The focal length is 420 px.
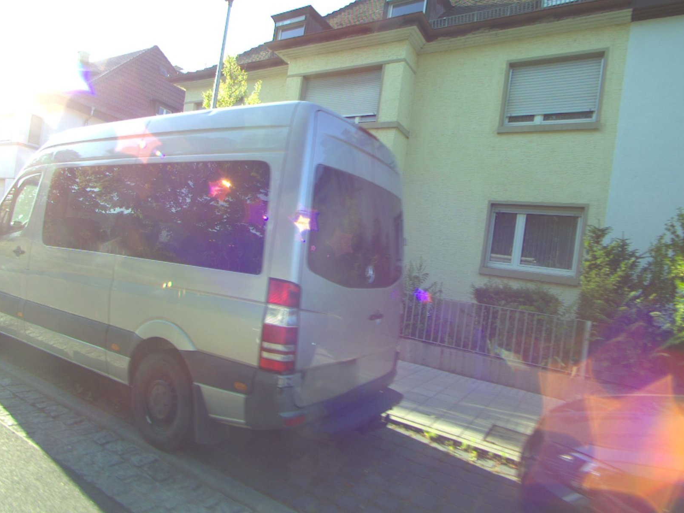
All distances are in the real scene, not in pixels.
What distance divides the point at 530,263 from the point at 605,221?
1643 millimetres

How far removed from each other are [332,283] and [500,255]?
7742mm

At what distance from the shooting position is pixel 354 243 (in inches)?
124

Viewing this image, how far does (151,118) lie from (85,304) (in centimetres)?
167

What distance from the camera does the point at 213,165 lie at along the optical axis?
10.7 ft

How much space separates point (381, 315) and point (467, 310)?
6.33 metres

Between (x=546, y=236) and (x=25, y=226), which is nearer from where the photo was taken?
(x=25, y=226)

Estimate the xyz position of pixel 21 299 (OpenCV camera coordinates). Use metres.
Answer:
(-3.41, 0.44, 4.48)

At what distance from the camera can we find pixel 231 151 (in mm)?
3102

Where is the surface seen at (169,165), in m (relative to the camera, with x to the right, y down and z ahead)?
(-1.39, -0.70, 3.41)

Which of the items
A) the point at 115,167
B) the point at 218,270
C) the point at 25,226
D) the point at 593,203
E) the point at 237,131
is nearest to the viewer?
the point at 218,270

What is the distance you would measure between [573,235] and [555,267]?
28.8 inches

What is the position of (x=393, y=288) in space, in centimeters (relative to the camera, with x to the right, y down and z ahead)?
(47, 28, 383)

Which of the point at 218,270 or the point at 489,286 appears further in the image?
the point at 489,286

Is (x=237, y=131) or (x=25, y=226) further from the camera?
(x=25, y=226)

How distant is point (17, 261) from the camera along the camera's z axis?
4452 mm

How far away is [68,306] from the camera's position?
3.87 metres

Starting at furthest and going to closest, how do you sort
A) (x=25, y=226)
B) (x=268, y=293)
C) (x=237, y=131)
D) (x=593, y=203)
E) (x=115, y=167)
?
1. (x=593, y=203)
2. (x=25, y=226)
3. (x=115, y=167)
4. (x=237, y=131)
5. (x=268, y=293)

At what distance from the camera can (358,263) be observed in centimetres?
327

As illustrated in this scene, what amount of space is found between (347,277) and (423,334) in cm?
453

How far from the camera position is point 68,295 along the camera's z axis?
3914mm

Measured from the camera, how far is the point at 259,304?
8.93 feet

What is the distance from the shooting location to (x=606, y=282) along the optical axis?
19.9ft
